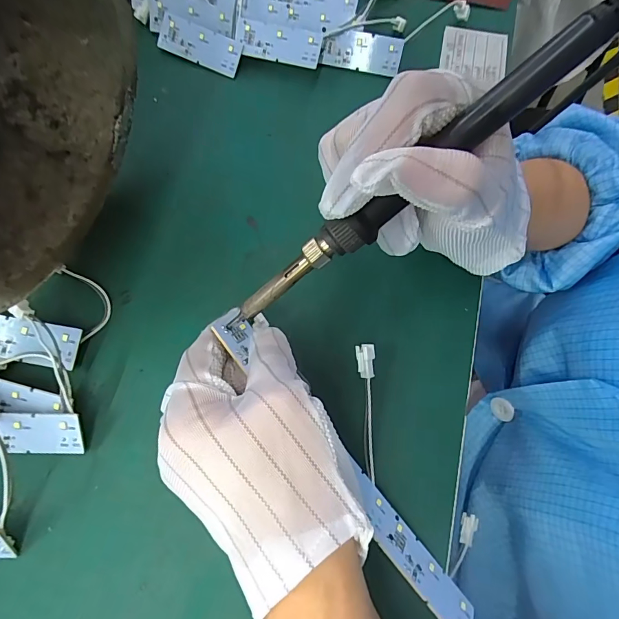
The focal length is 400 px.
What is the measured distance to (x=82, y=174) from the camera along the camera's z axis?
25.1 centimetres

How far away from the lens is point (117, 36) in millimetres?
209

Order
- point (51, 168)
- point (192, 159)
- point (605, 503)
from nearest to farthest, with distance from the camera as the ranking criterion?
point (605, 503) → point (51, 168) → point (192, 159)

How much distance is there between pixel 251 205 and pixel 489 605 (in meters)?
0.34

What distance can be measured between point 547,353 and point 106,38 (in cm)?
32.7

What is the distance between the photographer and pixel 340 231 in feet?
0.55

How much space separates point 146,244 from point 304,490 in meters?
0.20

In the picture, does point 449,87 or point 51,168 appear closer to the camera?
point 449,87

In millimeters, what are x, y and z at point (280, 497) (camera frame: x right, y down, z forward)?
(-10, 66, 139)

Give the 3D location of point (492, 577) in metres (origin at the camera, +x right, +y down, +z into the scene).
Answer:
(0.137, 0.201, 0.295)

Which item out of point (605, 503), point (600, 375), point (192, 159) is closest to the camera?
point (605, 503)

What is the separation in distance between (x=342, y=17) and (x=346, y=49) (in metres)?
0.03

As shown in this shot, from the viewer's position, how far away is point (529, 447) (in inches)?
10.52

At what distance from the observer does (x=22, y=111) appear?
0.23 meters

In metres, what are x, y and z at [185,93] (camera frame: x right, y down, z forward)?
(-0.094, -0.164, 0.304)

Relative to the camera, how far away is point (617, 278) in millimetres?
241

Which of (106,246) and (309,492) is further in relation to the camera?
(106,246)

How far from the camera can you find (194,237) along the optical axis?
26.7 centimetres

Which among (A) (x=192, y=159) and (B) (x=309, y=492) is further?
(A) (x=192, y=159)

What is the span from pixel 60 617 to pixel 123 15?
305 mm

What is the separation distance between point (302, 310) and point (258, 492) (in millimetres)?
122

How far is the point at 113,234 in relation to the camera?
0.872 feet

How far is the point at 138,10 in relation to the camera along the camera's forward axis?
1.033 feet
